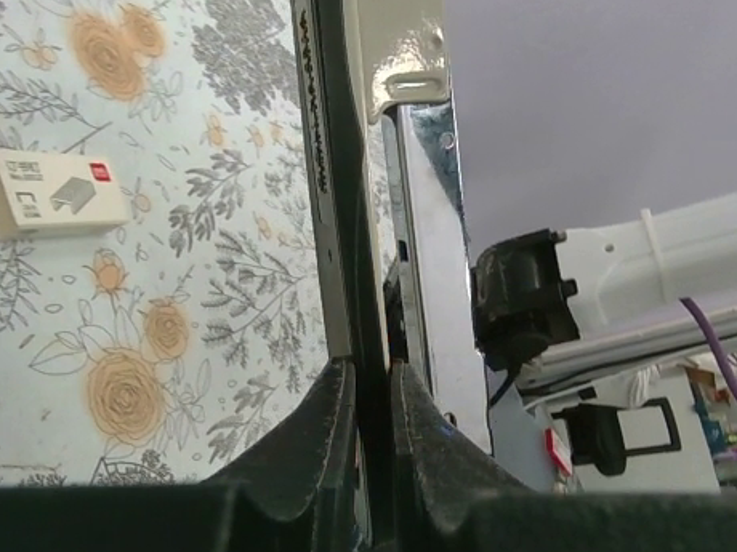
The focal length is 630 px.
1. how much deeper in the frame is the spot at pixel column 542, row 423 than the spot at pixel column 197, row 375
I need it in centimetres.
56.6 cm
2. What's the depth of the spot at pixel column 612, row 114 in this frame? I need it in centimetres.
68.1 cm
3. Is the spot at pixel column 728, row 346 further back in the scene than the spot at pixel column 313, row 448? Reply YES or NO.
YES
